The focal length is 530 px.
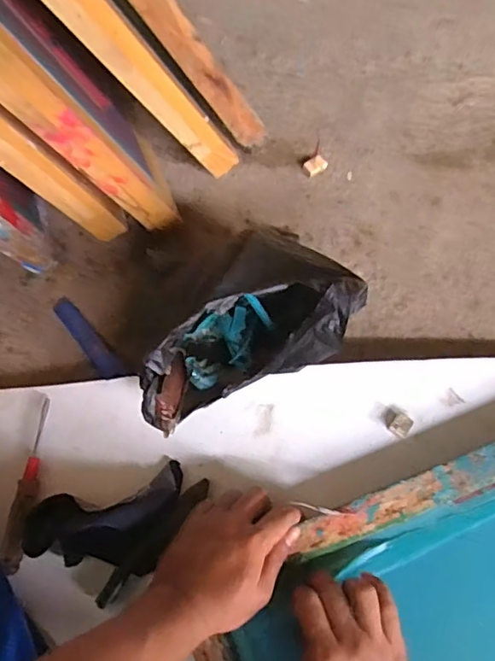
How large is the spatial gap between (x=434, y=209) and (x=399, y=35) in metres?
0.31

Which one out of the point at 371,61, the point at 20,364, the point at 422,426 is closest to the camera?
the point at 422,426

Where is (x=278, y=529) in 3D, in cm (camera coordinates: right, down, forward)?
(2.8, 17.7, 47.2)

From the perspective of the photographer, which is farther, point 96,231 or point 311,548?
point 96,231

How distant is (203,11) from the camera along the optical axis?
82.0 centimetres

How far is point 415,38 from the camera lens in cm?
78.5

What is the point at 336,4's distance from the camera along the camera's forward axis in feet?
2.68

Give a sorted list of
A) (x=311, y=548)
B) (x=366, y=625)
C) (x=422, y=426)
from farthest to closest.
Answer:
(x=422, y=426) → (x=311, y=548) → (x=366, y=625)

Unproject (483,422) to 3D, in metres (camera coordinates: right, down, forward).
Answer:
(0.249, 0.097, 0.557)

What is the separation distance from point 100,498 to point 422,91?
679mm

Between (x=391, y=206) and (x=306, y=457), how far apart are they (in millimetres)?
343

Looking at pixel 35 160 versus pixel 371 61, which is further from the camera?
pixel 371 61

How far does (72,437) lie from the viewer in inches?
21.89

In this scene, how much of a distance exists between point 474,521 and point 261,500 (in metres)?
0.21

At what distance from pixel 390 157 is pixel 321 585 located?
0.53m

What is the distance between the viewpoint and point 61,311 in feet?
2.10

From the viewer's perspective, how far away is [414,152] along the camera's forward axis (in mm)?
708

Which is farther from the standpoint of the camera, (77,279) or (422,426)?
(77,279)

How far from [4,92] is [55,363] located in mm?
294

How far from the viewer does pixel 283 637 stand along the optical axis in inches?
19.41

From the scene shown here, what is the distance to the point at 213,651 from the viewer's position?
46.8 cm

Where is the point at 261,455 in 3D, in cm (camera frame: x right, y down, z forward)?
(1.5, 13.0, 55.1)

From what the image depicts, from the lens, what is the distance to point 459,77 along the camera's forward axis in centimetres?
75.2
